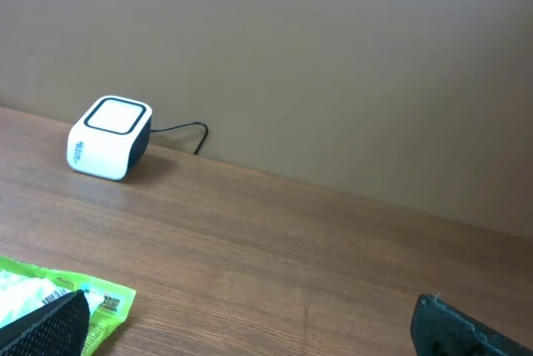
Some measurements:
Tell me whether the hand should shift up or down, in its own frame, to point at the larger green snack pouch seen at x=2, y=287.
down

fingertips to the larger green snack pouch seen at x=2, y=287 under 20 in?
yep

